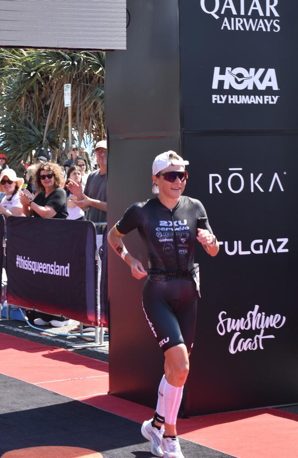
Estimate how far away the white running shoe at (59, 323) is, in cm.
1020.3
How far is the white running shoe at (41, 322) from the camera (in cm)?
1035.9
